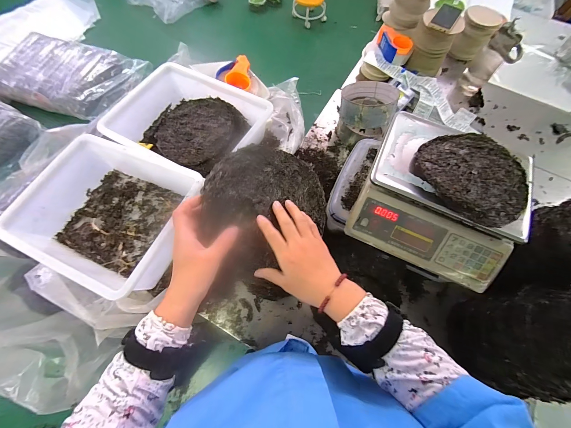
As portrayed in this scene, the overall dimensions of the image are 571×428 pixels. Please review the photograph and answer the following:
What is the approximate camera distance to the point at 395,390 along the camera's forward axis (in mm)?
284

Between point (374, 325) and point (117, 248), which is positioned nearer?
point (374, 325)

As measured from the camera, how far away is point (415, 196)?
1.745 ft

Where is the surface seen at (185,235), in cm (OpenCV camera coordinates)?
(-12.9, 2.7, 31.5)

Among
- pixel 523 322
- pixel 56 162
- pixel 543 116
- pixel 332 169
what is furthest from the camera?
pixel 543 116

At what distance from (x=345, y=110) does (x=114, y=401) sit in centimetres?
89.9

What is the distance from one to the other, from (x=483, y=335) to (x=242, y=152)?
70.2cm

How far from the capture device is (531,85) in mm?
1289

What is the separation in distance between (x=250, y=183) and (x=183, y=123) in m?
0.407

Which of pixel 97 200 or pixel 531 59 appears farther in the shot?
pixel 531 59

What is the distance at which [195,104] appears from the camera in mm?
686

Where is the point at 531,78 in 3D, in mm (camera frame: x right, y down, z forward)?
(1295, -715, 1287)

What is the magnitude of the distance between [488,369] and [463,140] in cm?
55.2

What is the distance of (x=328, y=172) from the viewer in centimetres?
86.5

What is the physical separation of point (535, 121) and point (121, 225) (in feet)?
5.178

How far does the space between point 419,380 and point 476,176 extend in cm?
44.3

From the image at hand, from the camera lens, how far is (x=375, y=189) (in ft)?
1.812

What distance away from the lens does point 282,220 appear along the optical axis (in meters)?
0.372

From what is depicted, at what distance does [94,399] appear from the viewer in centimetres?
25.9

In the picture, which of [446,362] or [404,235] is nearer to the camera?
[446,362]

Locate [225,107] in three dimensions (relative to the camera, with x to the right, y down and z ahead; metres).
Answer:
(-0.166, -0.294, 0.676)

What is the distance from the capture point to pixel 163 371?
28.8 centimetres

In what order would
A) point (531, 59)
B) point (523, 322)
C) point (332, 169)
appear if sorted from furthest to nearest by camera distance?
point (531, 59) > point (332, 169) > point (523, 322)
